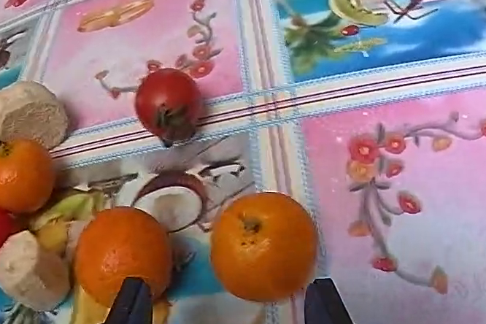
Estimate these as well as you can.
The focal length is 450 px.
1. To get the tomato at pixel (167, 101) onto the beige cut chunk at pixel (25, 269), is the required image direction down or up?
down
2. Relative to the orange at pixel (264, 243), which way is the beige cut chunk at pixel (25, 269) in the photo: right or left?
left
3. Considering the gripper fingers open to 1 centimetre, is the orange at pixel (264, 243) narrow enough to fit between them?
no
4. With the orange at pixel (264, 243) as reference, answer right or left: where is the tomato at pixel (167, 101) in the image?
left
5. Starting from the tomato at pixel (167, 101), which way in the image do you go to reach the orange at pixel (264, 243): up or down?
down
